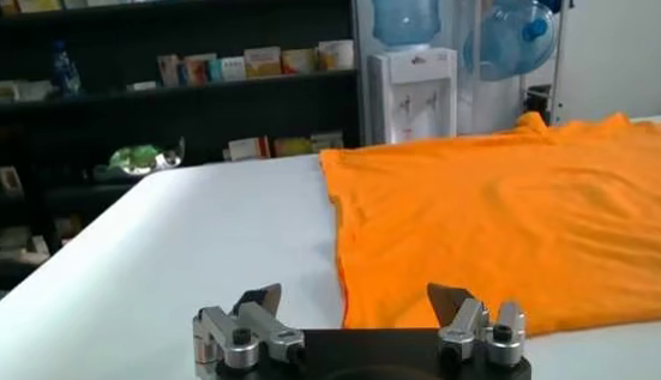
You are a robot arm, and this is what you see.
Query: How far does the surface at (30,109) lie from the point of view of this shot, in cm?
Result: I'd say 182.3 cm.
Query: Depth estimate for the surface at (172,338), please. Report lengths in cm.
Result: It's roughly 26.9 cm from the lens.
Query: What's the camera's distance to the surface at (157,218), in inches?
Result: Its depth is about 18.4 in.
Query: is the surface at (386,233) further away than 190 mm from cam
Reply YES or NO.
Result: YES.
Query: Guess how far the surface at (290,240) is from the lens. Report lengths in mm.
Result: I'd say 383 mm.
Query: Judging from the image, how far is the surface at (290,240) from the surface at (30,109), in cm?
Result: I get 200.3 cm.
